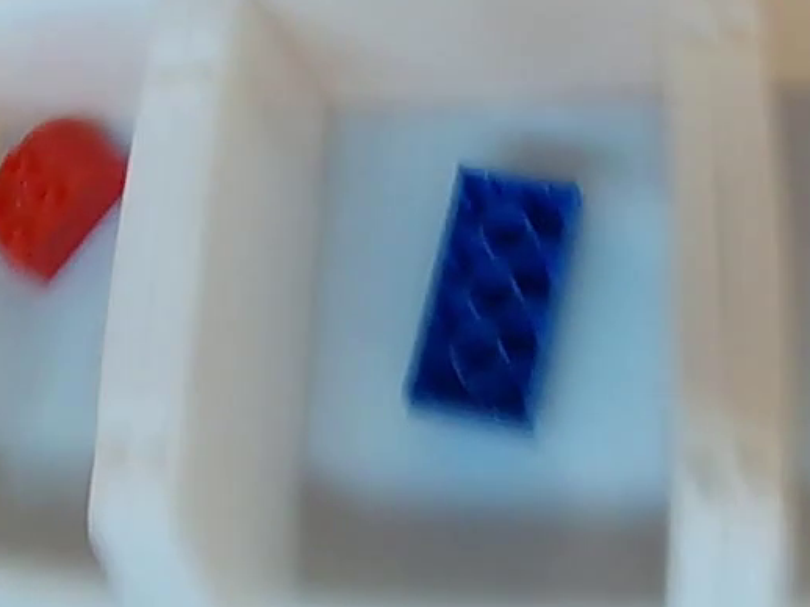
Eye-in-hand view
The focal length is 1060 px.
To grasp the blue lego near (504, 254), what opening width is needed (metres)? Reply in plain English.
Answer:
From the image, the width of the blue lego near (504, 254) is estimated at 0.033 metres.
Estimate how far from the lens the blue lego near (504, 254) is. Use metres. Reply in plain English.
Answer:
In this image, the depth of the blue lego near (504, 254) is roughly 0.267 metres.
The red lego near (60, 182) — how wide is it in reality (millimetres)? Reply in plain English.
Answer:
The estimated width of the red lego near (60, 182) is 50 millimetres.
